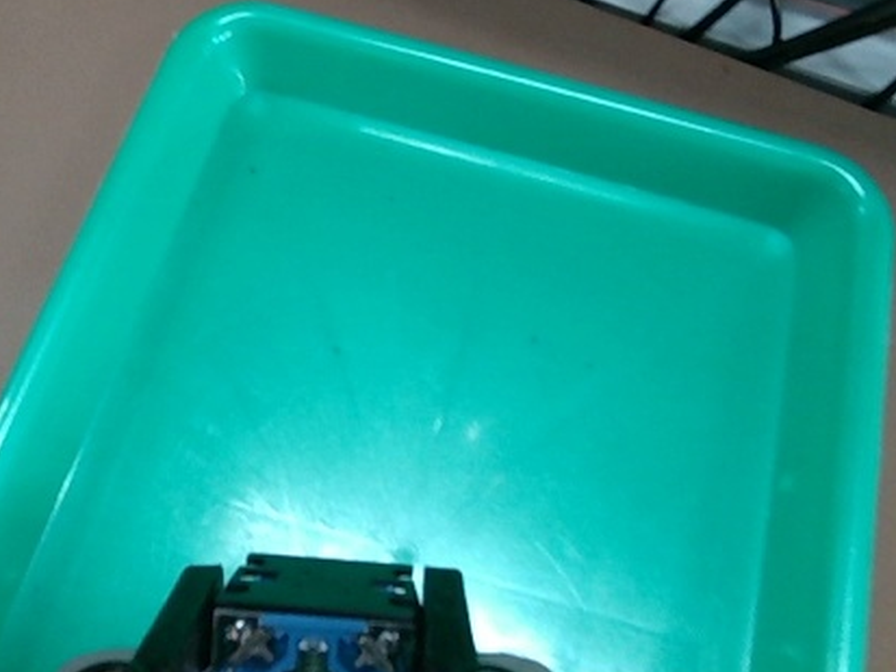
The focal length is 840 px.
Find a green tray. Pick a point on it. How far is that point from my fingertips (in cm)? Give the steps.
Where the fingertips would meet: pixel (325, 621), depth ~ 16.4 cm
Green tray: pixel (402, 300), depth ~ 28.6 cm
Forward = object depth - fingertip depth = 28.6 - 16.4 = 12.2 cm
Right of the fingertips ~ 1.8 cm
Down from the fingertips ~ -6.5 cm
Straight-line distance = sqrt(forward**2 + right**2 + down**2) = sqrt(12.2**2 + 1.8**2 + (-6.5)**2) = 13.9 cm
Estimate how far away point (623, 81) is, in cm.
32.5
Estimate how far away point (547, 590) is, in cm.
25.2
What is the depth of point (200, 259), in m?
0.29
